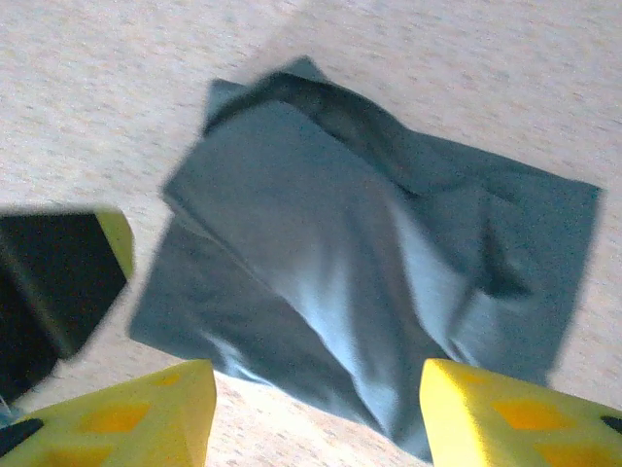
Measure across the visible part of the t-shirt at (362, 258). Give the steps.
Physical size ≈ 27.6 cm
Endpoints: (170, 178), (561, 341)
Apparent size = √((561 − 170)² + (341 − 178)²) = 424 px
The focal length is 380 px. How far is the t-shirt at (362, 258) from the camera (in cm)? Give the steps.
Distance from the camera = focal length × physical size ÷ apparent size = 380 × 27.6 ÷ 424 = 24.7 cm
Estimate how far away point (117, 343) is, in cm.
31.4
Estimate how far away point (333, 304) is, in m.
0.234
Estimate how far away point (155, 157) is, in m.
0.317
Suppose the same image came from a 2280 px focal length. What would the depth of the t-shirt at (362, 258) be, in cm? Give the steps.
Distance from the camera = focal length × physical size ÷ apparent size = 2280 × 27.6 ÷ 424 = 148.4 cm
